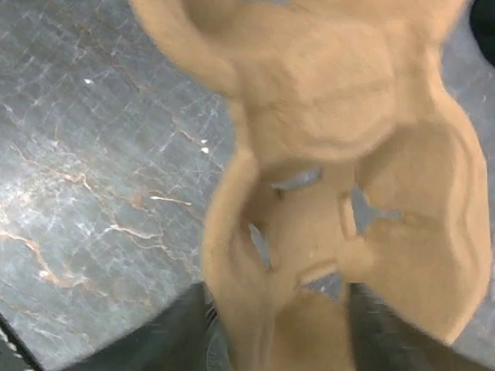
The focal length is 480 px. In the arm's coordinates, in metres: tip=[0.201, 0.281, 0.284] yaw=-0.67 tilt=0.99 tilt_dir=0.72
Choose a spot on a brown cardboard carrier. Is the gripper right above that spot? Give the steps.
Brown cardboard carrier: pixel (319, 64)
Where the gripper would land: (270, 291)
Offset right in the picture ~ 0.007 m
Offset up in the picture ~ 0.065 m
Picture right, in the arm's axes = (cos(yaw), sin(yaw)) = (cos(-0.67), sin(-0.67)) = (0.784, -0.621)
Picture up, in the arm's axes = (-sin(yaw), cos(yaw)) = (0.621, 0.784)
Move = offset right * picture right + offset up * picture up = 0.007 * (0.784, -0.621) + 0.065 * (0.621, 0.784) = (0.046, 0.047) m
Target = tip + move = (0.201, 0.281) + (0.046, 0.047) = (0.247, 0.328) m
Distance to move = sqrt(0.046**2 + 0.047**2) = 0.066 m
Lined up (within 0.02 m)? 0.066 >= 0.02, so no
